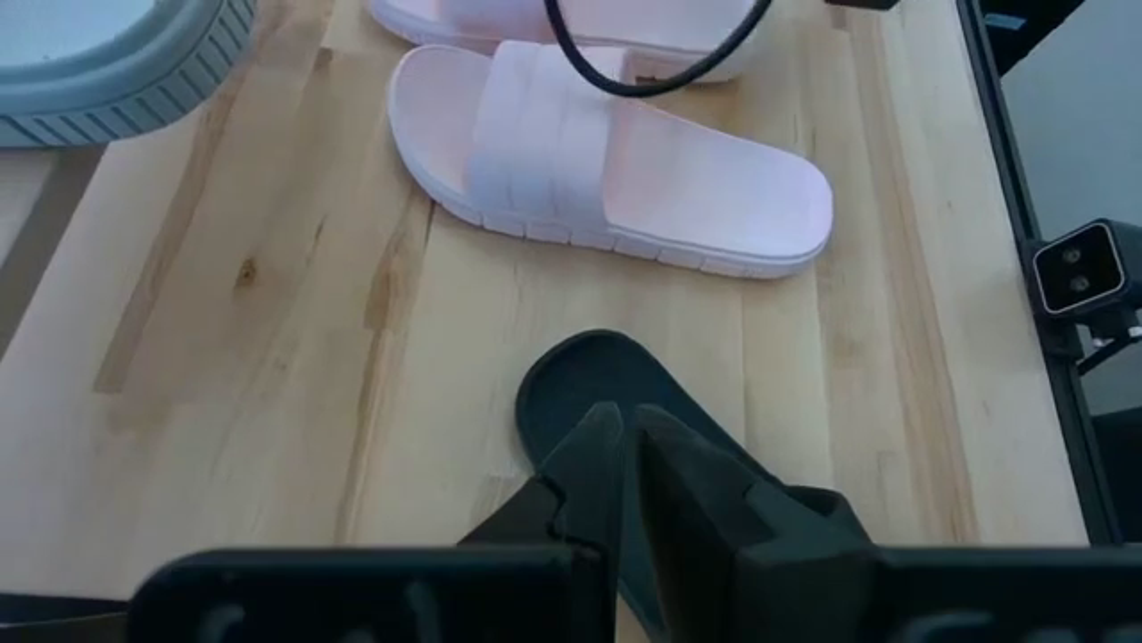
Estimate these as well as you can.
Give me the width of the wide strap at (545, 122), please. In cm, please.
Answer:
6.9 cm
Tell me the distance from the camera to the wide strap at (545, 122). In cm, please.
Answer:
30.8 cm
